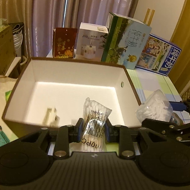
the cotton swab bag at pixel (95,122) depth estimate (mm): 137
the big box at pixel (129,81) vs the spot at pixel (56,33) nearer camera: big box at pixel (129,81)
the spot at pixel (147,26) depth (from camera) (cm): 42.7
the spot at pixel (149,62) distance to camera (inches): 24.6
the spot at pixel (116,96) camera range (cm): 45.3
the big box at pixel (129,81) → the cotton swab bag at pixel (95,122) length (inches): 10.2
